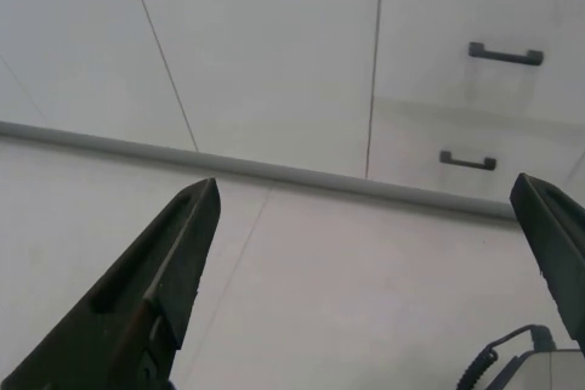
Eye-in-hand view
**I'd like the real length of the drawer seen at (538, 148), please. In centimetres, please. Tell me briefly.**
Measured end to end, the drawer seen at (538, 148) is approximately 36.2 centimetres.

